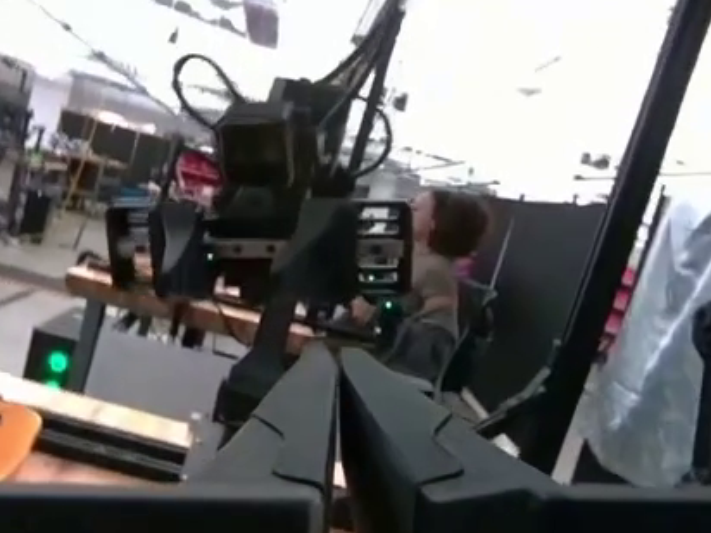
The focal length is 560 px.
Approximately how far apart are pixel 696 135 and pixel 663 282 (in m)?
1.59

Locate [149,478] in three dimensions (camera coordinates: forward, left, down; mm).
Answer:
(648, 251, 259)

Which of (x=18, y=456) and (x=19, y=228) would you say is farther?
(x=19, y=228)

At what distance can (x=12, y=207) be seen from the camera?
4.88m

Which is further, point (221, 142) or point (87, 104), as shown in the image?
point (87, 104)

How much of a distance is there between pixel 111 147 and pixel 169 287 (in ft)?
17.67

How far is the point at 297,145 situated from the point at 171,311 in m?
1.38

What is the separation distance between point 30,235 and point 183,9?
252.9 cm

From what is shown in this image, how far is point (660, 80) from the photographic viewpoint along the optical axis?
680mm

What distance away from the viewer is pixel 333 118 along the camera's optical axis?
1.262 ft

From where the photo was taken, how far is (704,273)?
2.47 m

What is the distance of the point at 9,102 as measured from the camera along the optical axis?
4772 mm

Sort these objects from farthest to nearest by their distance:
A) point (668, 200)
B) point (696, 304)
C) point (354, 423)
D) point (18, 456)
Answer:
1. point (668, 200)
2. point (696, 304)
3. point (18, 456)
4. point (354, 423)

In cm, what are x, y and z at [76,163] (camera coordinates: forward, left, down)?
(498.8, 262.0, -97.7)

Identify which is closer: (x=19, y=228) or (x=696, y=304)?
(x=696, y=304)

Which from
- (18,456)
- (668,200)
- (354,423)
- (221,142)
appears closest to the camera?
(354,423)

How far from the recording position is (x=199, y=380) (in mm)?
1557

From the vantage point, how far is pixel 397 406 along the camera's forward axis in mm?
79

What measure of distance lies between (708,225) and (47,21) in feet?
16.58

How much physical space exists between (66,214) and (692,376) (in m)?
4.97

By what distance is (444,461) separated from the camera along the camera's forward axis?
0.06 metres

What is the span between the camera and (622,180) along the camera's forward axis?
0.69m

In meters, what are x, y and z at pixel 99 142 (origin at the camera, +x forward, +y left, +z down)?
(4.998, 2.401, -1.166)
